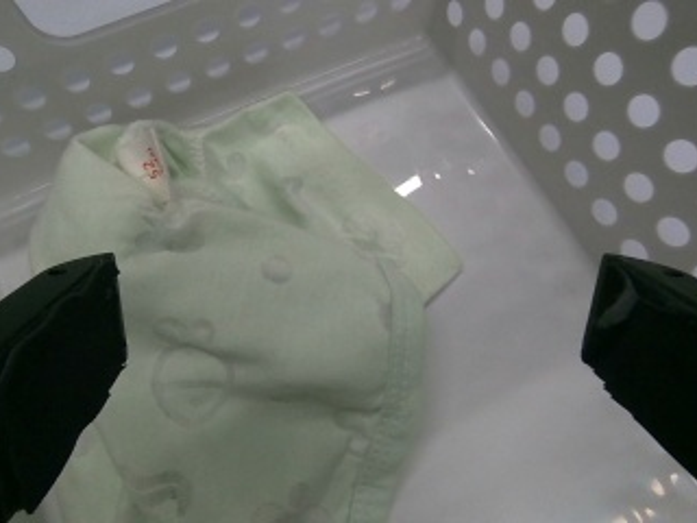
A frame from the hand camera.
Depth of the perforated walls seen at x=619, y=120 from the viewer in cm?
Roughly 13.5 centimeters.
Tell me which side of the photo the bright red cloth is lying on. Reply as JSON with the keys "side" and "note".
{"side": "left", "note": "The cloth is pale green, not bright red."}
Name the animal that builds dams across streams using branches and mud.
The beaver
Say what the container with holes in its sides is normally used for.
Holding or carrying laundry
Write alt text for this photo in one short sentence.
A pale green piece of fabric lies in a light plastic basket between two black gripper fingers.
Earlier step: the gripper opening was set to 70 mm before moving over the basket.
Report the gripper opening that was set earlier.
70 mm
